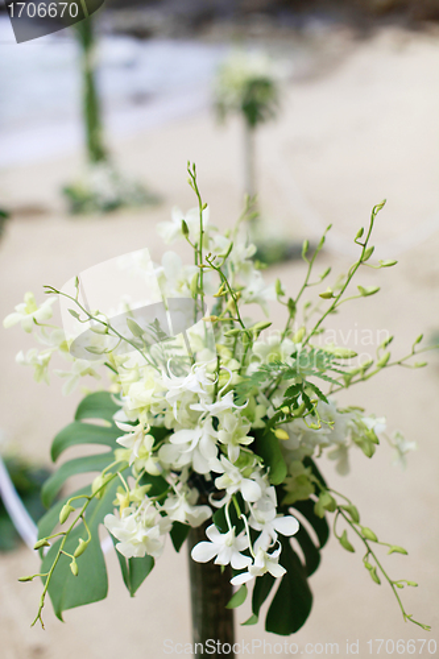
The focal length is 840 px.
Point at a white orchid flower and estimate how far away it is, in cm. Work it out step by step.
Location: (139, 531)
Endpoints: (104, 525), (168, 531)
Span in the image = √((168 − 104)² + (531 − 525)²) = 64 px
Actual span ≈ 6.7 cm
Depth = focal length × actual span / span in the image = 840 × 6.7 / 64 = 87.9 cm
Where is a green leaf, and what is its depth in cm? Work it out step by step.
Location: (86, 563)
Endpoints: (61, 618), (115, 479)
Span in the image = √((115 − 61)² + (618 − 479)²) = 149 px
Actual span ≈ 17.6 cm
Depth = focal length × actual span / span in the image = 840 × 17.6 / 149 = 99.2 cm
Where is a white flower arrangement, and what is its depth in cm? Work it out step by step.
Location: (210, 426)
Endpoints: (194, 560), (249, 208)
Span in the image = √((249 − 194)² + (560 − 208)²) = 356 px
Actual span ≈ 40.2 cm
Depth = focal length × actual span / span in the image = 840 × 40.2 / 356 = 94.9 cm
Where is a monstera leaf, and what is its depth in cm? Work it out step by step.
Location: (295, 568)
Endpoints: (274, 633), (319, 472)
Span in the image = √((319 − 274)² + (633 − 472)²) = 167 px
Actual span ≈ 19.8 cm
Depth = focal length × actual span / span in the image = 840 × 19.8 / 167 = 99.6 cm
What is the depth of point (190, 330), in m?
1.006
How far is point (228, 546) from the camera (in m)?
0.867
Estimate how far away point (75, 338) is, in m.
0.945
